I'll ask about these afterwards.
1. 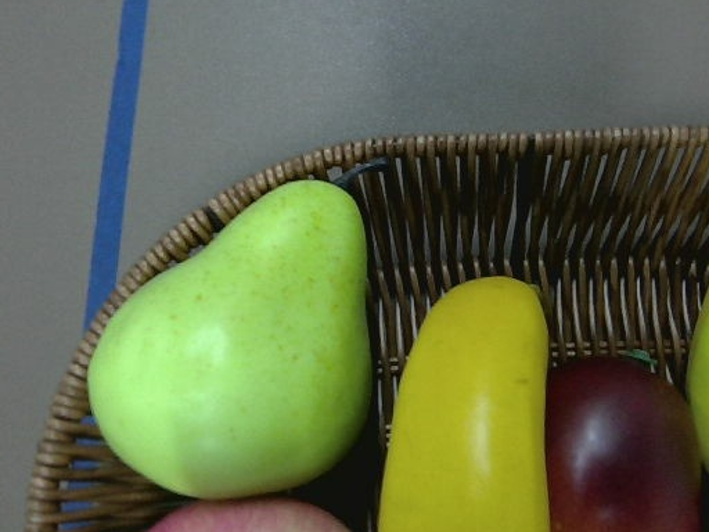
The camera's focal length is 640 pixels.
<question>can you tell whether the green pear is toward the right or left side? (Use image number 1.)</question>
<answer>left</answer>
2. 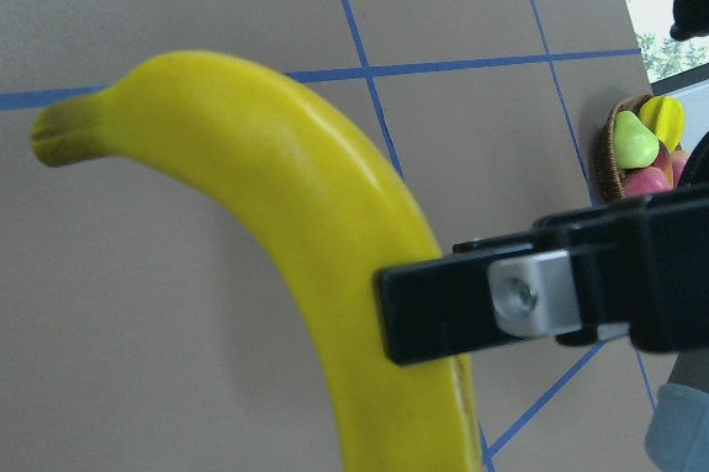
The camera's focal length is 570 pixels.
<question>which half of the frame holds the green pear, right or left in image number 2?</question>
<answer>right</answer>
